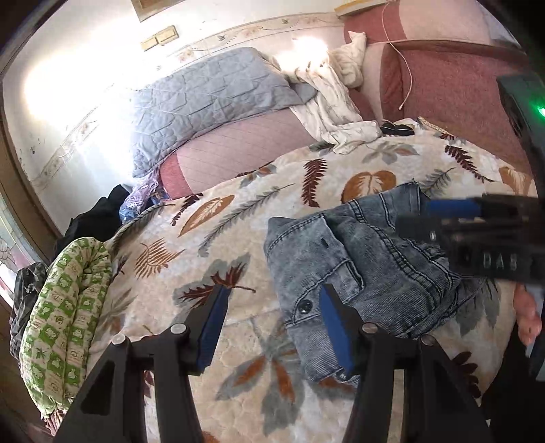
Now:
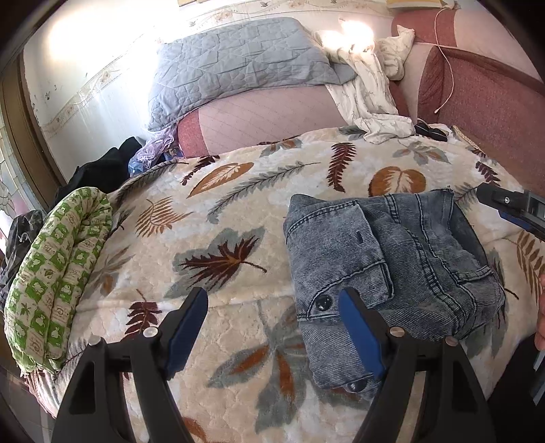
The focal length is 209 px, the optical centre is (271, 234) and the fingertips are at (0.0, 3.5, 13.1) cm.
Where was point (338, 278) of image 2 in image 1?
[314, 283]
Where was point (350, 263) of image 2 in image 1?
[321, 268]
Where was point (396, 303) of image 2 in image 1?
[368, 292]
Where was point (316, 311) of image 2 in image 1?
[300, 316]
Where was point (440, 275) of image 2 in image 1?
[410, 257]
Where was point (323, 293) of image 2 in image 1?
[303, 299]
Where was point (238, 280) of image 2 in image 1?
[232, 303]
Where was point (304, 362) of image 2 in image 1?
[298, 365]
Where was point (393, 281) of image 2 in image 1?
[361, 274]
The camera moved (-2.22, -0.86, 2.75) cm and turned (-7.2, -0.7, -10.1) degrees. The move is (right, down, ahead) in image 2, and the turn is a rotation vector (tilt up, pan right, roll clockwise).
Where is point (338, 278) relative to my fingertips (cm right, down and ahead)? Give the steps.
Same point in image 1: (314, 283)
Lens distortion: too large to triangulate
Estimated depth ≈ 17.4 cm
Right of the camera ≈ 5.9 cm
Down from the camera ≈ 3.8 cm
Offset = (right, down, depth) − fingertips = (5.9, 3.8, 17.4) − (0.0, 3.5, 13.1) = (5.9, 0.3, 4.3) cm
Would the fingertips close on that exact spot? no
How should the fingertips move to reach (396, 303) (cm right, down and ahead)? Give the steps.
Same point in image 1: (368, 292)
Lens distortion: too large to triangulate
Estimated depth ≈ 13.8 cm
Right of the camera ≈ 9.9 cm
Down from the camera ≈ 5.4 cm
Offset = (right, down, depth) − fingertips = (9.9, 5.4, 13.8) − (0.0, 3.5, 13.1) = (9.9, 1.9, 0.7) cm
Would the fingertips close on that exact spot? no
